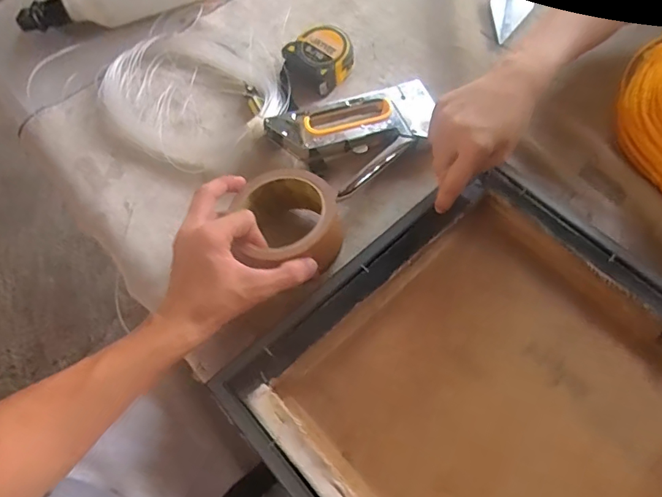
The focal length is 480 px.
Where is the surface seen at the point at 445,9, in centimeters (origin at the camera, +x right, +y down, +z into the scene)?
(14.0, -29.1, 58.8)

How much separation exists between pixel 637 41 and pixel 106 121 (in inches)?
24.08

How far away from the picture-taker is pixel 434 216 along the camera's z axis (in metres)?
0.442

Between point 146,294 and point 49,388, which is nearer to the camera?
point 49,388

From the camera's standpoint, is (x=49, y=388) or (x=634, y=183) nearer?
(x=49, y=388)

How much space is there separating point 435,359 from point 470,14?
423 mm

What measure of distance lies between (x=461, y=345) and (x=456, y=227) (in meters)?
0.107

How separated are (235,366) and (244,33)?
1.367 ft

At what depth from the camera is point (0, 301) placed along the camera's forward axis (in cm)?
131.4

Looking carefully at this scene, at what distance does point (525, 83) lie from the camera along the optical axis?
0.400m

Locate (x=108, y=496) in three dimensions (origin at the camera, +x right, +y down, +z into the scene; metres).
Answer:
(-0.179, 0.199, 0.387)

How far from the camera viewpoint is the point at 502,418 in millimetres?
381

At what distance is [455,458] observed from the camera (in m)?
0.372

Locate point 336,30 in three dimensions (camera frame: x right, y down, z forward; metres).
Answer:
(0.006, -0.245, 0.543)

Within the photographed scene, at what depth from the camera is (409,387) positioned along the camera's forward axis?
39.5 cm

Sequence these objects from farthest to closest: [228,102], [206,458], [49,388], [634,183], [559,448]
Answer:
[228,102], [634,183], [206,458], [559,448], [49,388]

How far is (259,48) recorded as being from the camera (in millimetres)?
570

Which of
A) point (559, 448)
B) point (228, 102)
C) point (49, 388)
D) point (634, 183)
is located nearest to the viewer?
point (49, 388)

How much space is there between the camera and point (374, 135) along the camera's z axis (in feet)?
1.609

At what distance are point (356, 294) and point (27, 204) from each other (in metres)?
1.374

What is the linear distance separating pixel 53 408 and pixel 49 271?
1155 millimetres

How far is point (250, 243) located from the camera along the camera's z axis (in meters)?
0.406

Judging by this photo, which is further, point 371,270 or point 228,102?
point 228,102
